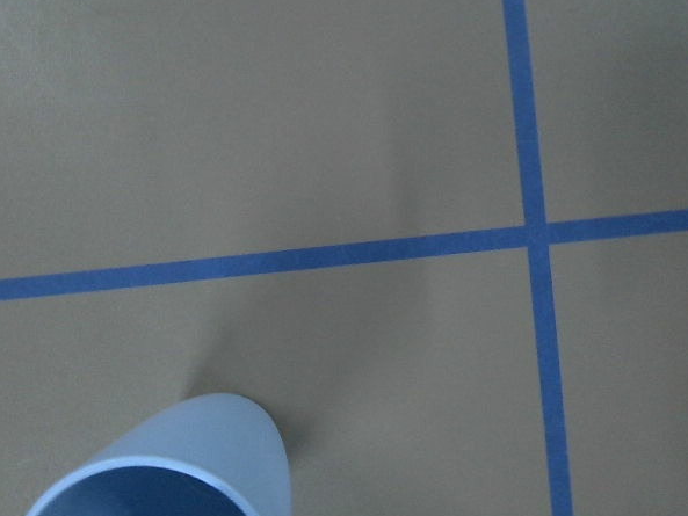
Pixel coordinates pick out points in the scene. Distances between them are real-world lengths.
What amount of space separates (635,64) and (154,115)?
0.726 ft

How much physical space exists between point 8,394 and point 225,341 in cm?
10.8

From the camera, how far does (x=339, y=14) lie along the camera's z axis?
0.246 meters

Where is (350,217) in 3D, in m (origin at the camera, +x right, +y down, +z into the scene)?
(0.003, -0.019, 0.251)

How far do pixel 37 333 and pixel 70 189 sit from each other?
0.230 feet

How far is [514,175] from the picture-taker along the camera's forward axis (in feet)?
0.821

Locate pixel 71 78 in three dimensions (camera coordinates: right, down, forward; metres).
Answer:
(-0.126, -0.083, 0.247)

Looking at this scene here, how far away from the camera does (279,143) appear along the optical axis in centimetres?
24.9

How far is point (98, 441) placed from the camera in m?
0.256

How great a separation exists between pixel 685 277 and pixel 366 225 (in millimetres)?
150

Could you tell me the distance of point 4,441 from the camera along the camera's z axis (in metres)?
0.255

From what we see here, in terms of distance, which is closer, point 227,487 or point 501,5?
point 227,487

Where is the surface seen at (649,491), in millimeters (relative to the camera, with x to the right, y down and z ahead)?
(145, 111, 258)

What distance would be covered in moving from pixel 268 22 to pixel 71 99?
98 millimetres

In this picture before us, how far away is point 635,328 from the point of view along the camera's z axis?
25.4 cm

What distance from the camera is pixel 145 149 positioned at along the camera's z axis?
24.9 centimetres

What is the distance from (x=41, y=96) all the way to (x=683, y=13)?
0.297m

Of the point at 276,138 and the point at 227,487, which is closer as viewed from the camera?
the point at 227,487

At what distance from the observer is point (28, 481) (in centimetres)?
25.6

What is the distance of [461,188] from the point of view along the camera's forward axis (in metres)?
0.250

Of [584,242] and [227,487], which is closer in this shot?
[227,487]
